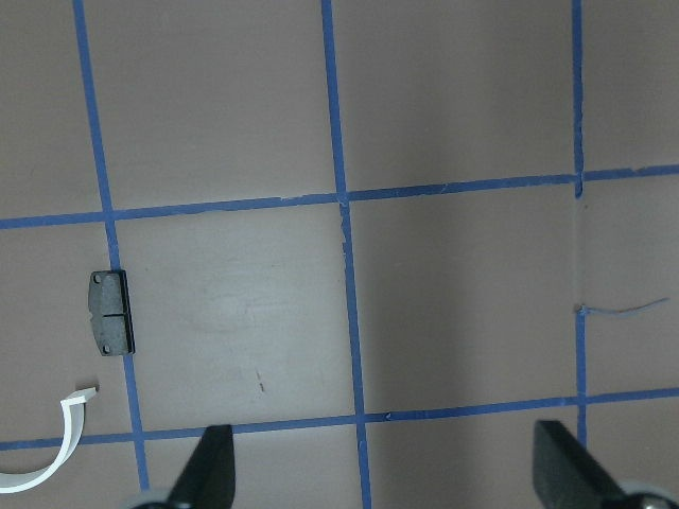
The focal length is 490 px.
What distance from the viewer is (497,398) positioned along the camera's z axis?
530mm

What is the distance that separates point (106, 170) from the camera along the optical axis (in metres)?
0.491

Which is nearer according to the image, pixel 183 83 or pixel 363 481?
pixel 183 83

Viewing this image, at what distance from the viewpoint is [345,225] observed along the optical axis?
503 mm

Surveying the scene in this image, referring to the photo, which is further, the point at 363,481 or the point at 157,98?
the point at 363,481

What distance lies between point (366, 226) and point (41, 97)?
1.128 feet

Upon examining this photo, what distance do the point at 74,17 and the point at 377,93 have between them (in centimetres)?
30.0

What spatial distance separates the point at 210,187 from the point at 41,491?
0.384m

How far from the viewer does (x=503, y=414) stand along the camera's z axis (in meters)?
0.533

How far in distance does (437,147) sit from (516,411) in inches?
11.63

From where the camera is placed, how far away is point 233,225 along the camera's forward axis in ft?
1.642

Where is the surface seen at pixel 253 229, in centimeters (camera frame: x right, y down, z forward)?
(-9.1, -2.7, 50.1)

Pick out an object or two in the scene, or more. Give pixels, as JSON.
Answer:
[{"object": "loose blue thread", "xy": [626, 312]}]

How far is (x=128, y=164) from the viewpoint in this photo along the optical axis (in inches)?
19.33

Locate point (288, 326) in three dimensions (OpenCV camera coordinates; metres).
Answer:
(-0.057, 0.073, 0.516)

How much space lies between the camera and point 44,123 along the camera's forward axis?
1.588 feet

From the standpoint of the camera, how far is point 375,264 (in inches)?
20.03
